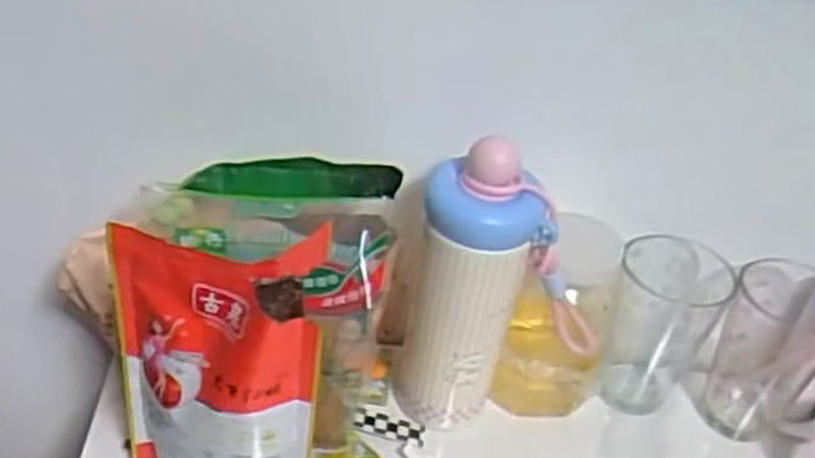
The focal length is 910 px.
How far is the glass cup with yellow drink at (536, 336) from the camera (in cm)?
69.7
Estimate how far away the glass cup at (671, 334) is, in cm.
73.0
